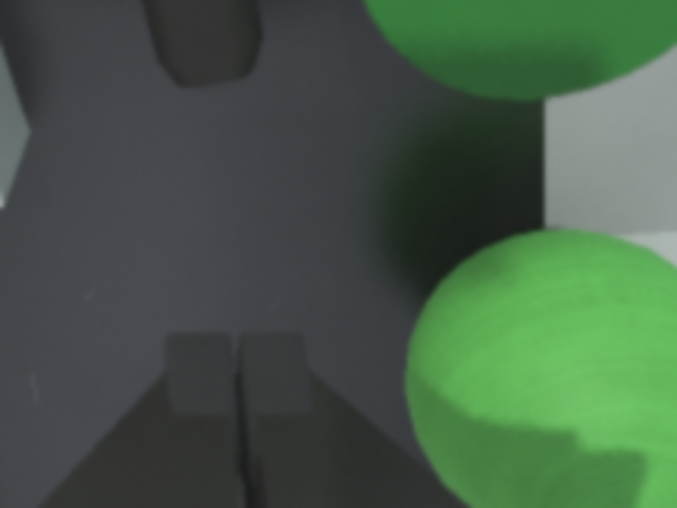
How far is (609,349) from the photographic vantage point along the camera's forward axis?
0.579 ft

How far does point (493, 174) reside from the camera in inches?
8.43

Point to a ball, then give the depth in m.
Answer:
(578, 390), 0.175 m

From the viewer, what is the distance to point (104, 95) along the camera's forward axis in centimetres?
19.1

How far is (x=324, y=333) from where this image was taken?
0.24m

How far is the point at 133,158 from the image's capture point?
201mm

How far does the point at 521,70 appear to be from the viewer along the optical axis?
0.388 ft
